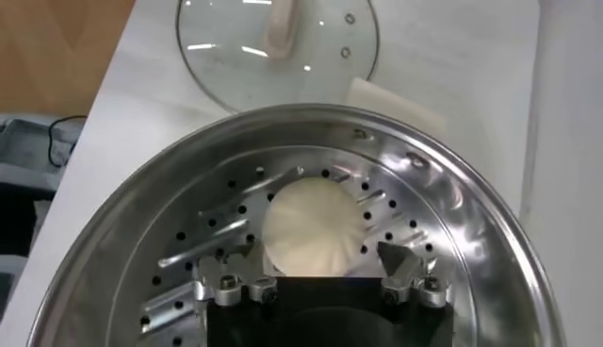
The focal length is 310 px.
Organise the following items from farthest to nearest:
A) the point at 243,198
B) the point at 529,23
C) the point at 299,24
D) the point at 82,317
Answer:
the point at 529,23
the point at 299,24
the point at 243,198
the point at 82,317

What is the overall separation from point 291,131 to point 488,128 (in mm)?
391

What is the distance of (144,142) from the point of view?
1.289 ft

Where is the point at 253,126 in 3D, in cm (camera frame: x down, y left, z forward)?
(-3.1, 3.2, 19.4)

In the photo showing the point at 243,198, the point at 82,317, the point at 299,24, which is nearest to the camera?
the point at 82,317

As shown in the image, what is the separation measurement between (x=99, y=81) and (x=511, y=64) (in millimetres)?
1151

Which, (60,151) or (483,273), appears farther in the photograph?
(60,151)

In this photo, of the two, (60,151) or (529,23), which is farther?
(60,151)

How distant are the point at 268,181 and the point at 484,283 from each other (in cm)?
17.8

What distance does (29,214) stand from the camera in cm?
76.9

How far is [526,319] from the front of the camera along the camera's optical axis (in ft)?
0.654

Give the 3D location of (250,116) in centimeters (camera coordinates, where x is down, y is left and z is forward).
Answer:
(-3.7, 3.3, 19.0)

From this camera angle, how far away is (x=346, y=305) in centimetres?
14.7

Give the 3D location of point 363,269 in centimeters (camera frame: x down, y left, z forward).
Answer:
(7.9, -5.0, 26.8)

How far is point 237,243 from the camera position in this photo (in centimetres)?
24.0

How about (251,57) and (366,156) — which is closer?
(366,156)

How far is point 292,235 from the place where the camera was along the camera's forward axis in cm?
22.0

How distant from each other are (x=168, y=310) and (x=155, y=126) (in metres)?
0.254

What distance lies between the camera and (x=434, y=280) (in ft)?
0.511

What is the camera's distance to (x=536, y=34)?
0.526 m

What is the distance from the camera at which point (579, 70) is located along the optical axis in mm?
442

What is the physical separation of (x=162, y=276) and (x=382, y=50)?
418mm

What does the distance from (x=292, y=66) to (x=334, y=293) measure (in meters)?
0.353
